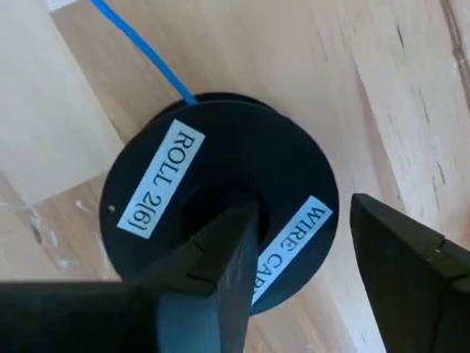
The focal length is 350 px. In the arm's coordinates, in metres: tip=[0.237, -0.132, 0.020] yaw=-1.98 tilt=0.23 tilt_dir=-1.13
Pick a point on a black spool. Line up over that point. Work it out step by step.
Black spool: at (219, 200)
Spot straight below the gripper: (306, 212)
Gap right in the image ≈ -0.027 m
Gap up in the image ≈ 0.006 m
Image right, in the arm's axes = (cos(yaw), sin(yaw)) = (cos(-1.98), sin(-1.98)) = (-0.398, -0.917)
Image up, in the arm's axes = (-sin(yaw), cos(yaw)) = (0.917, -0.398)
Move = gap right × image right + gap up × image up = -0.027 × (-0.398, -0.917) + 0.006 × (0.917, -0.398) = (0.016, 0.022) m
Target = tip + move = (0.237, -0.132) + (0.016, 0.022) = (0.253, -0.110) m
Distance to move = √(0.016² + 0.022²) = 0.027 m
Lined up before the move (within 0.02 m)? 0.027 ≥ 0.02, so no
